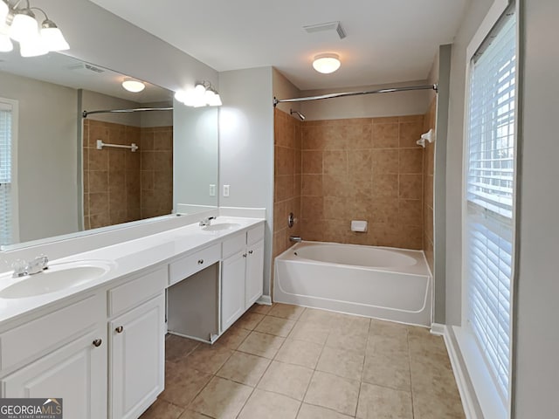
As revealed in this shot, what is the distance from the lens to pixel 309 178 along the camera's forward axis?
400 centimetres

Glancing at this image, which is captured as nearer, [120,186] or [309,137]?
[120,186]

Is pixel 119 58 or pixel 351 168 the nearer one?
pixel 119 58

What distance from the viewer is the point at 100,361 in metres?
1.39

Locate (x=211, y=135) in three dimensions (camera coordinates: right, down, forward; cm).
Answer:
(-66, -72, 316)

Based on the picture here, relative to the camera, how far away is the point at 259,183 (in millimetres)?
3137

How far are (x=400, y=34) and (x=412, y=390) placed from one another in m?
2.42

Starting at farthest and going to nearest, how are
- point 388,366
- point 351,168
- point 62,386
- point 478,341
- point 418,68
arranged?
point 351,168, point 418,68, point 388,366, point 478,341, point 62,386

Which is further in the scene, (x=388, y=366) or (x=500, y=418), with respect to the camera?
(x=388, y=366)

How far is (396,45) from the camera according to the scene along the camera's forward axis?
256 centimetres

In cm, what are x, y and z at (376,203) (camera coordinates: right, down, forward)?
(113, -7, 377)

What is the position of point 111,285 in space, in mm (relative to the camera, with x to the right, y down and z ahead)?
(-744, 338, 1431)

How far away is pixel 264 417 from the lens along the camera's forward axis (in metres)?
1.76

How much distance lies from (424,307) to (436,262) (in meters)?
0.45

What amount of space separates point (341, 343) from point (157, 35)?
272 centimetres

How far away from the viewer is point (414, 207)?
3.63 m

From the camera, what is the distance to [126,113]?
89.3 inches

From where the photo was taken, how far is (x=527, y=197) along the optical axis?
3.46 feet

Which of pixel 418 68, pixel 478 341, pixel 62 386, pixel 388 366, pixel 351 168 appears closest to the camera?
pixel 62 386

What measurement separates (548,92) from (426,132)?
2518mm

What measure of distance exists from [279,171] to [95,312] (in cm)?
222

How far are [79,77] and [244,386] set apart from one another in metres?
2.13

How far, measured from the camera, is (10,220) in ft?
5.41
